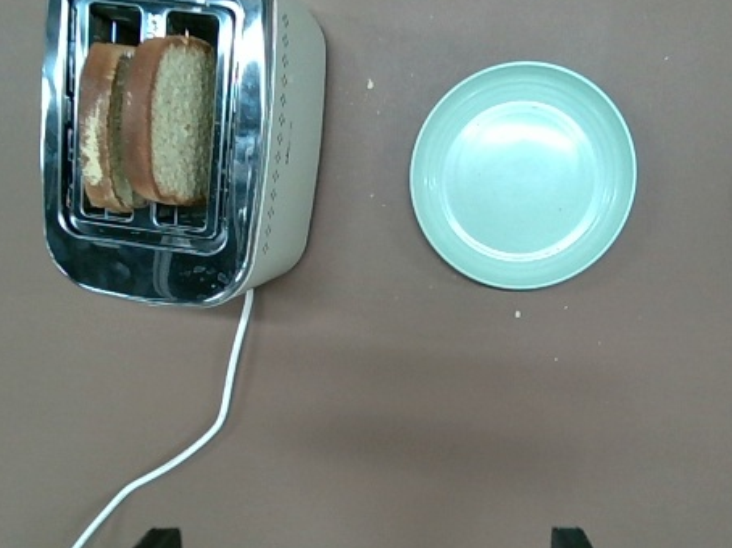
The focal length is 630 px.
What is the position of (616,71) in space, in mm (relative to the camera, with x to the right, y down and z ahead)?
(222, -179, 547)

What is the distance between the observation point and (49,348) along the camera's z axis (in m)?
0.664

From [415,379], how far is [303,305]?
131 mm

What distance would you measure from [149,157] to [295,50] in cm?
14.4

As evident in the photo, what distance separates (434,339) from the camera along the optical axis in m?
0.604

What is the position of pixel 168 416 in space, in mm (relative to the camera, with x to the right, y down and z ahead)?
(-204, 149, 655)

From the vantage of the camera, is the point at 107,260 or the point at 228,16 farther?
the point at 107,260

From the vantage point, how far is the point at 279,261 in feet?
1.706

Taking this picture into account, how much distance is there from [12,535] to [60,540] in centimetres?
5.7

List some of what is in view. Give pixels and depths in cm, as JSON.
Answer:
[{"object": "toaster", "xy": [292, 121], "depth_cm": 48.3}, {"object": "mint-green plate", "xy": [523, 176], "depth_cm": 56.6}]

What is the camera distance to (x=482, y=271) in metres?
0.573

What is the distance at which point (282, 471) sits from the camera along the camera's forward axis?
2.118 feet

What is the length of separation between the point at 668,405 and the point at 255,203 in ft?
1.417

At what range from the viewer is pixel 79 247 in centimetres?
44.6

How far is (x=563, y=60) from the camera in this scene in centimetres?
55.2

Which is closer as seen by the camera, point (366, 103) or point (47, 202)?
point (47, 202)

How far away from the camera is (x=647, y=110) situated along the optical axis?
0.547 m

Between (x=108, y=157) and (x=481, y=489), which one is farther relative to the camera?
(x=481, y=489)
